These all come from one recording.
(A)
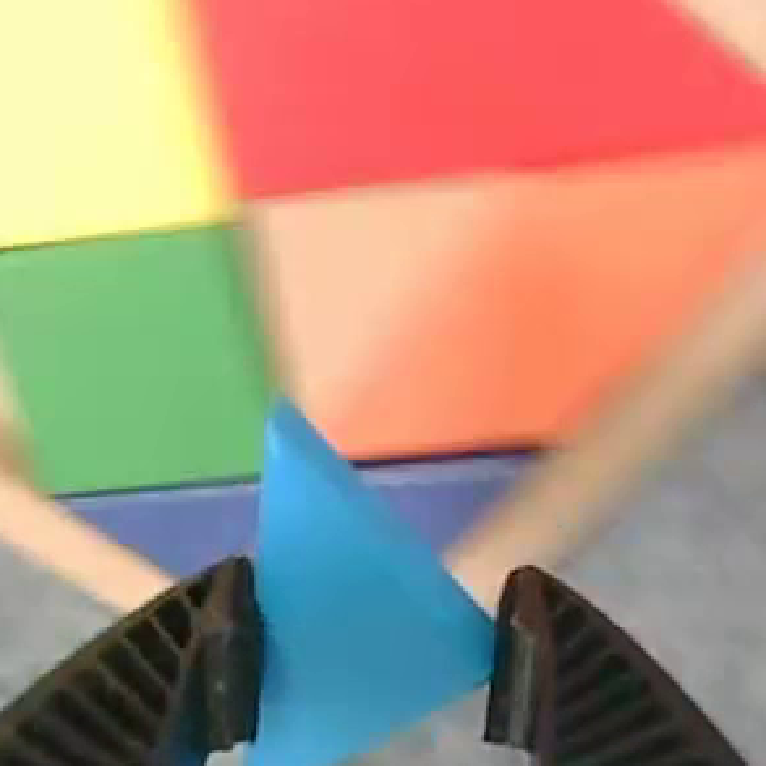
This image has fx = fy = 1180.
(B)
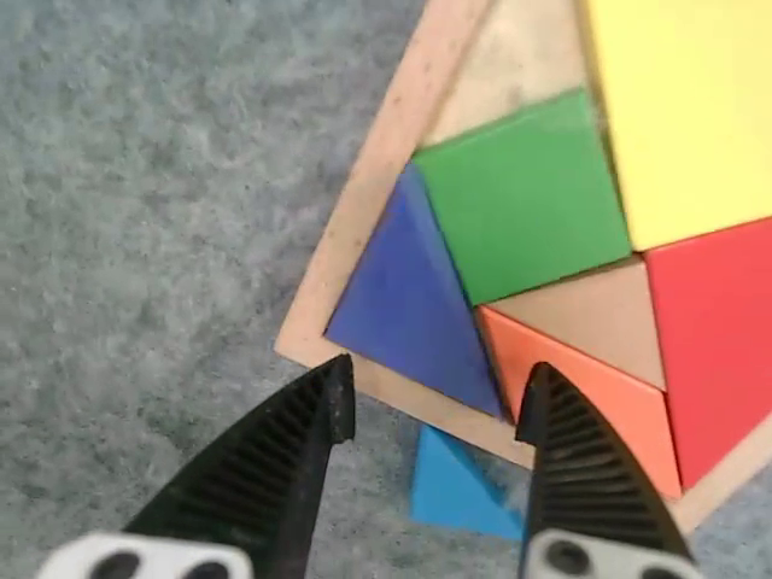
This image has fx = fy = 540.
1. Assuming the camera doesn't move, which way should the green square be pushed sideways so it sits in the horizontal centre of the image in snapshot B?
Left.
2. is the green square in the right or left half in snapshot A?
Left.
